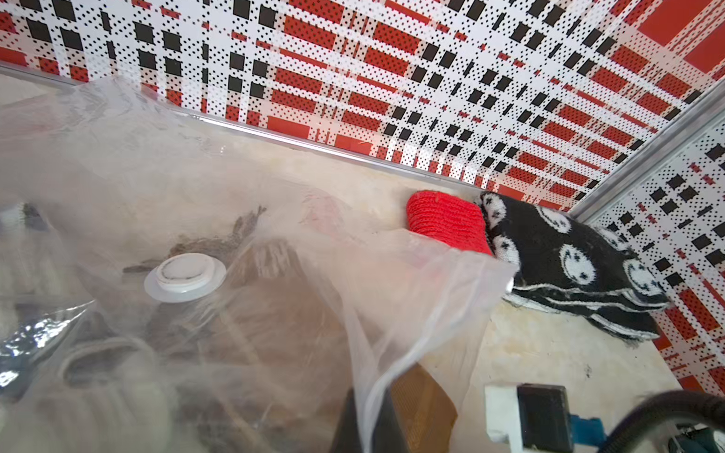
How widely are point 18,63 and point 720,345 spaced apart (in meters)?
1.117

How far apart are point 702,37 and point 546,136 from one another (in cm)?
23.9

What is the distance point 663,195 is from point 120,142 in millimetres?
911

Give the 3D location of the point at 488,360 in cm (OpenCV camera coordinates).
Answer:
(15.3, 15.2, 38.0)

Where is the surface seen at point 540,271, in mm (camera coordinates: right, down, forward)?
(249, 59, 439)

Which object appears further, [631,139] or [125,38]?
[631,139]

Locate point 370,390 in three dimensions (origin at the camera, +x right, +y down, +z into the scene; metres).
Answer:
(0.002, 0.044, 0.089)

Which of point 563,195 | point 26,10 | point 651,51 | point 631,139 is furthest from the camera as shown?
point 563,195

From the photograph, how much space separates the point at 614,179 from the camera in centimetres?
67.0

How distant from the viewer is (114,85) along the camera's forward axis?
41.6 cm

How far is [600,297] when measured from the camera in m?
0.464

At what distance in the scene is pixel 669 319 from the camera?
1.933 feet

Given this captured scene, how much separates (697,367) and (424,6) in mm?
725

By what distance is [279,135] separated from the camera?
50.4 cm

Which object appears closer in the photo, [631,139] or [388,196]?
[388,196]

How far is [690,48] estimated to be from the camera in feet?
1.612

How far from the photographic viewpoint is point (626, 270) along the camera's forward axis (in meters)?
0.514

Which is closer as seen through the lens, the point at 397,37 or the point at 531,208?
the point at 397,37

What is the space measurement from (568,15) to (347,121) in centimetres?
34.9

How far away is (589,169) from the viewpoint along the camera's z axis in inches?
26.29

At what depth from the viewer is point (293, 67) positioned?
45.7 cm

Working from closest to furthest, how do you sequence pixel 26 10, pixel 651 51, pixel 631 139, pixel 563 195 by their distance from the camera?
pixel 26 10
pixel 651 51
pixel 631 139
pixel 563 195

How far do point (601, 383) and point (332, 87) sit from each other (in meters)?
0.554
